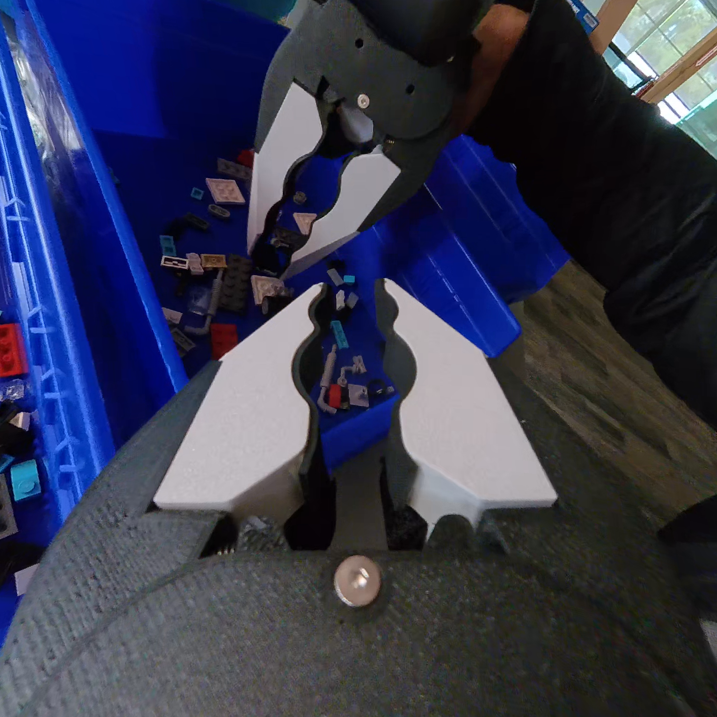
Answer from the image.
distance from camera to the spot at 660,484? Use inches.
approx. 87.1 in
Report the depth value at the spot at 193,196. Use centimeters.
approx. 27.2 cm
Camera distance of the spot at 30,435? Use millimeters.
approx. 164 mm
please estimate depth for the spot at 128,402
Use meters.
approx. 0.190 m
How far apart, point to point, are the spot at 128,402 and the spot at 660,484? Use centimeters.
approx. 279.9 cm
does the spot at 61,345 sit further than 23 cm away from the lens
no
